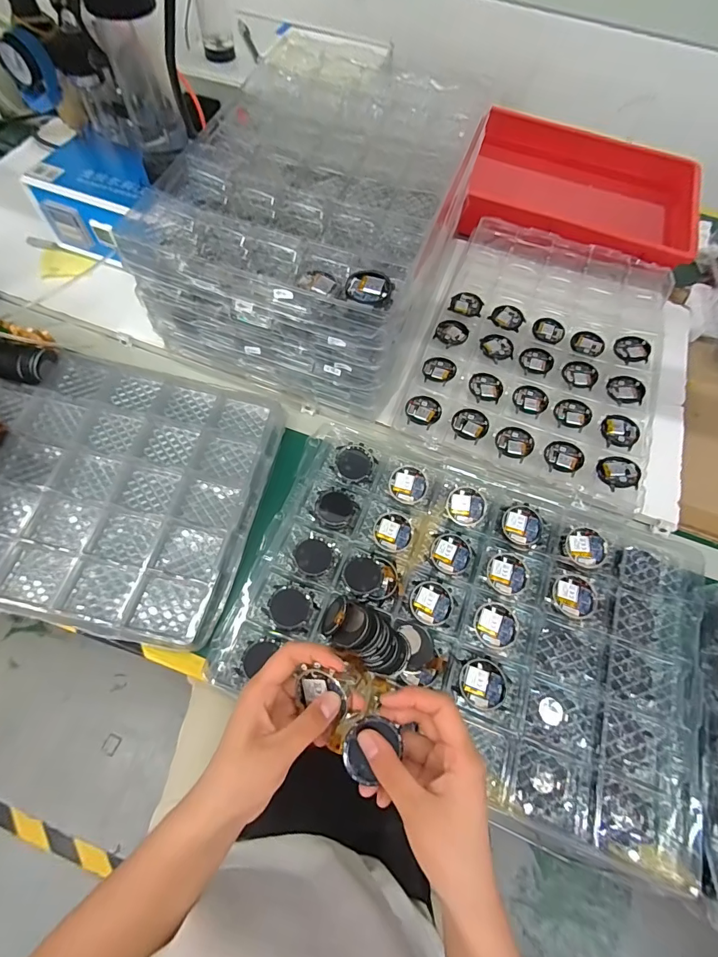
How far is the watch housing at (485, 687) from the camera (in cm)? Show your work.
Edges: (483, 658), (483, 711)
Actual span ≈ 5.1 cm
Span in the image = 711 − 658 = 53 px
Focal length ≈ 420 px
Distance = focal length × actual span ÷ span in the image = 420 × 5.1 ÷ 53 = 40.4 cm
